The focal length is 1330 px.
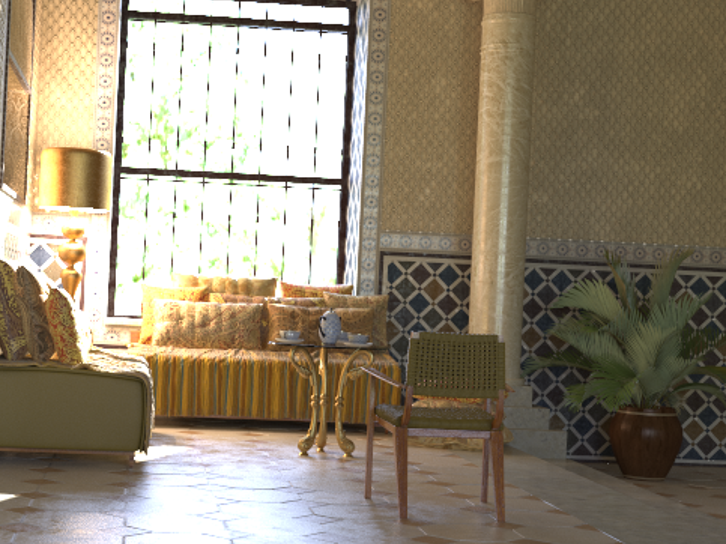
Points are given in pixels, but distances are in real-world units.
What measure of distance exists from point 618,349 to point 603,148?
8.15 feet

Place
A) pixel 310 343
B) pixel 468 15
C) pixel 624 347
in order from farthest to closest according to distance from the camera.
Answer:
pixel 468 15 → pixel 624 347 → pixel 310 343

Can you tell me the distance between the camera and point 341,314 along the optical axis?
14.3 metres

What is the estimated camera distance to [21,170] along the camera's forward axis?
43.8 ft

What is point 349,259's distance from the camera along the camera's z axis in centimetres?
1569

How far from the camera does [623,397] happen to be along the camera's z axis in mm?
13068

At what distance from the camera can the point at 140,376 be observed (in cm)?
1010

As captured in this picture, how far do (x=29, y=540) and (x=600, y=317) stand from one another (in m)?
8.87

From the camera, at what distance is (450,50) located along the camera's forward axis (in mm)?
15309

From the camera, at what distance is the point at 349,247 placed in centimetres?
1572

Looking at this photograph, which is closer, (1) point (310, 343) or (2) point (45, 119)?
(1) point (310, 343)

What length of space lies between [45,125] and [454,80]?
4647 millimetres

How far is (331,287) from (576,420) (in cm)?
324

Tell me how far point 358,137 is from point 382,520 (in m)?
7.69

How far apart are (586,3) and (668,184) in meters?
2.28

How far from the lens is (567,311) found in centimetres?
1551

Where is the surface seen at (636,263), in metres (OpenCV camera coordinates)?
(3.14, -0.09, 15.65)

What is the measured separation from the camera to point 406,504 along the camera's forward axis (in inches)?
339

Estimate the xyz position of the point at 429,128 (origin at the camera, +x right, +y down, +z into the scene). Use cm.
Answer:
(74, -163, 1525)

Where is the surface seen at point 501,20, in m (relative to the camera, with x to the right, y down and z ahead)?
(1.48, -2.71, 14.49)

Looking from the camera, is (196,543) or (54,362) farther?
(54,362)

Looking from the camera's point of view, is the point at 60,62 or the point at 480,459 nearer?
the point at 480,459

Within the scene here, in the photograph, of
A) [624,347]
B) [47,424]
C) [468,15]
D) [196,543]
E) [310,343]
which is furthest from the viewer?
[468,15]
